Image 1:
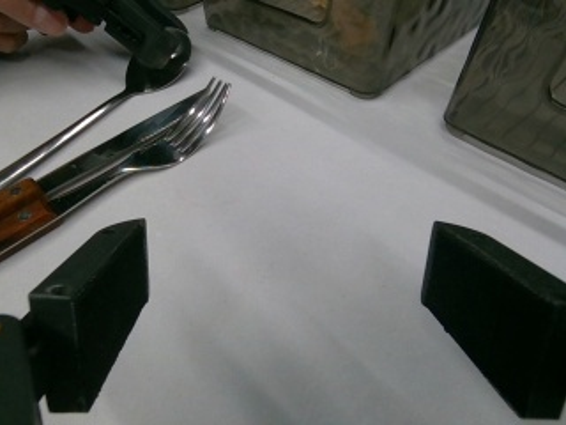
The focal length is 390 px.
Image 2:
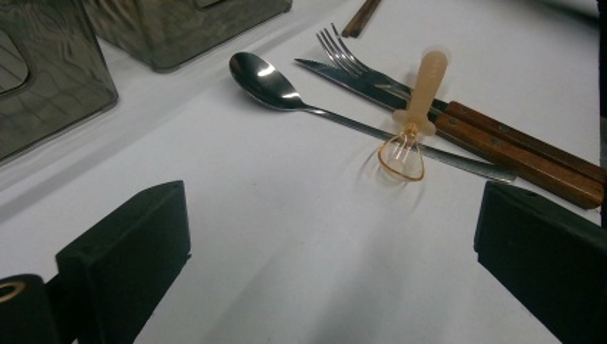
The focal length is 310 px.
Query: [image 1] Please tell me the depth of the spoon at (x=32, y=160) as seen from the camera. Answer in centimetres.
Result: 18.7 cm
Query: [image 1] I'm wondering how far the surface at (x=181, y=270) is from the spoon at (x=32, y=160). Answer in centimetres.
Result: 11.0 cm
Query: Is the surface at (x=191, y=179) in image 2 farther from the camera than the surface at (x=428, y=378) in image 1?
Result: Yes
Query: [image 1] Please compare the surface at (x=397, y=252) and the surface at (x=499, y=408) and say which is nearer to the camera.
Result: The surface at (x=499, y=408)
